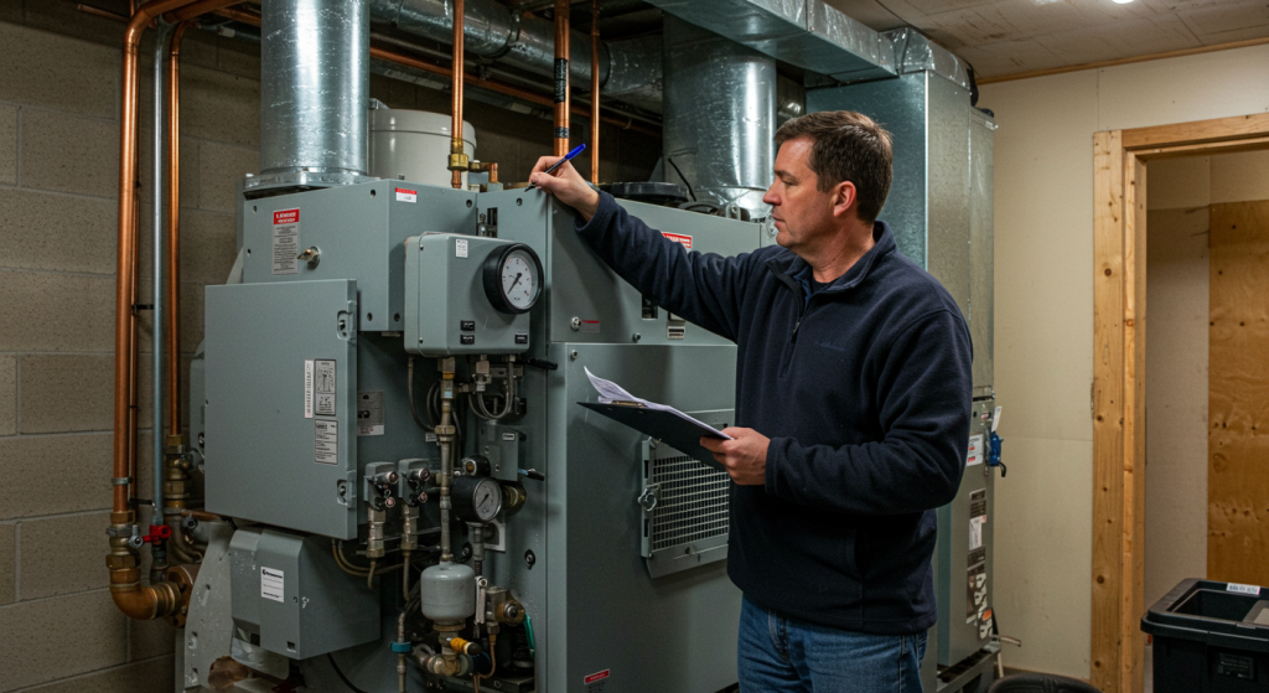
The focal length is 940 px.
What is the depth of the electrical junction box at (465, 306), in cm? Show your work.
Edge pixels: (404, 288), (537, 288)
Physical size ≈ 24.1 cm
Size in the image = 537 - 404 = 133 px
Depth = focal length × physical size / size in the image = 940 × 24.1 / 133 = 170.3 cm
